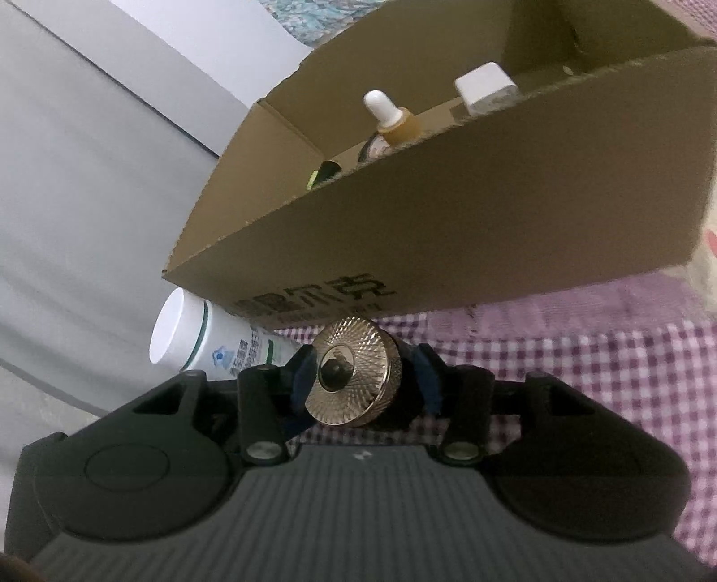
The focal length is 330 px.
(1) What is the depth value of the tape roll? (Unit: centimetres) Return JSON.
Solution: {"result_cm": null}
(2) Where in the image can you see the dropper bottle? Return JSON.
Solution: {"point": [395, 121]}
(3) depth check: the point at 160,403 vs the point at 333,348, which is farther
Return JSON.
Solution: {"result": "point at 333,348"}
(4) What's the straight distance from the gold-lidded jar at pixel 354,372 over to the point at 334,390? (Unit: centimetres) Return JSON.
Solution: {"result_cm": 1.1}
